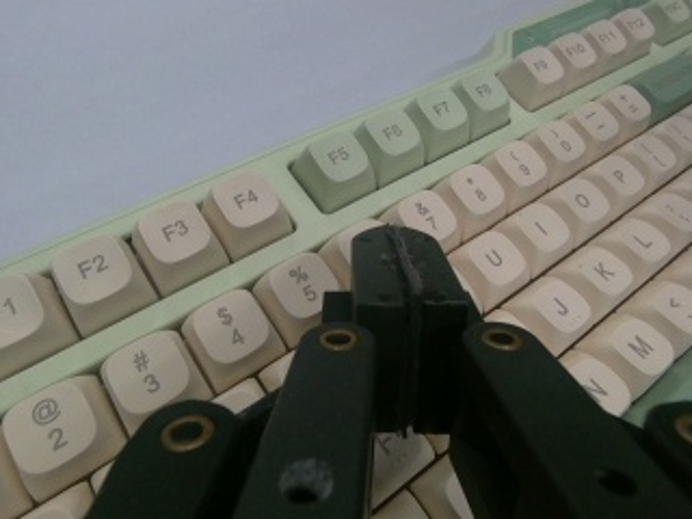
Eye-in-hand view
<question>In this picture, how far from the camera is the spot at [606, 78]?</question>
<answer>The camera is 173 millimeters from the spot at [606, 78].</answer>
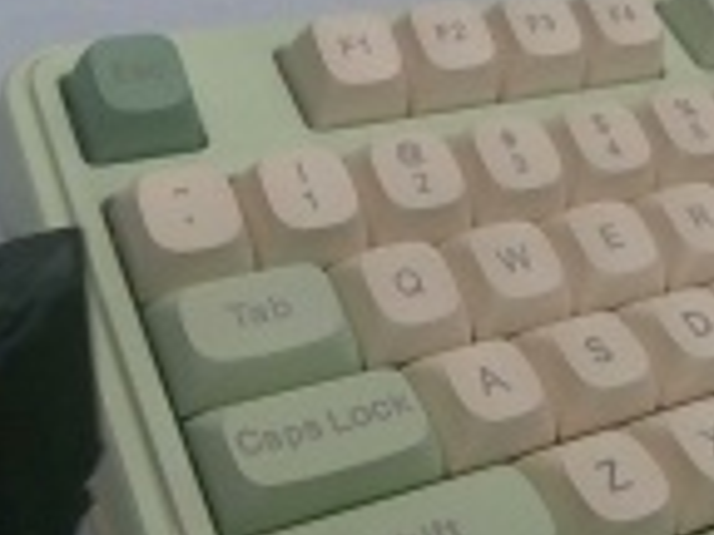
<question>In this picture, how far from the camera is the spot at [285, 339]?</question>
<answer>The camera is 148 millimeters from the spot at [285, 339].</answer>
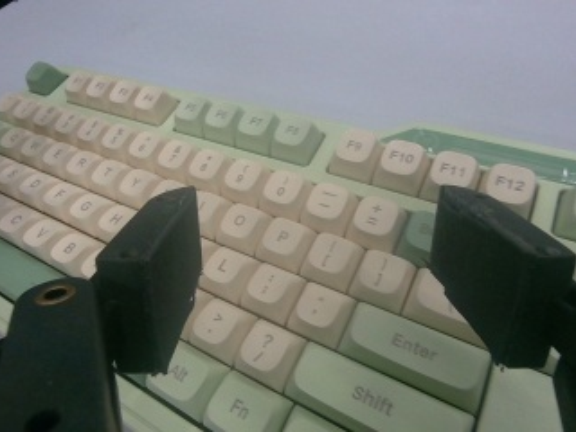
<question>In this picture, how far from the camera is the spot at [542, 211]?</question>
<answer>The camera is 132 millimeters from the spot at [542, 211].</answer>
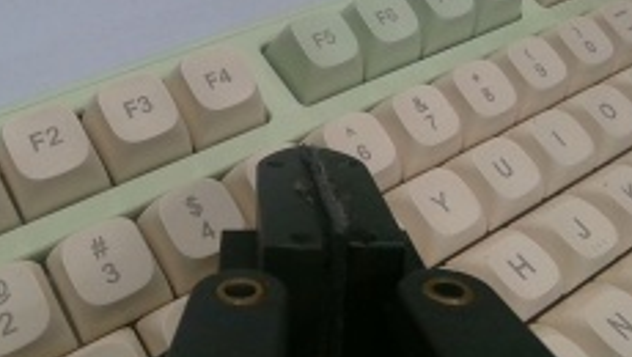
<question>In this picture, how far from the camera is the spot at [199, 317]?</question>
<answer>The camera is 67 millimeters from the spot at [199, 317].</answer>
